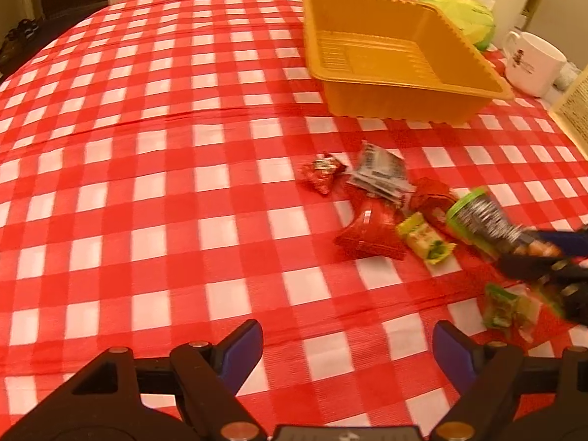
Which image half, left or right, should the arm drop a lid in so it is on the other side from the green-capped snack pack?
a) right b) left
b) left
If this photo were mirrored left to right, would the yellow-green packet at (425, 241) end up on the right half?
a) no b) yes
a) no
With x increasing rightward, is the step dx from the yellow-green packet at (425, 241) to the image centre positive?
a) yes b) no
b) no
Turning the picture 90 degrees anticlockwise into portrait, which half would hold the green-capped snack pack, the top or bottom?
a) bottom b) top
b) top
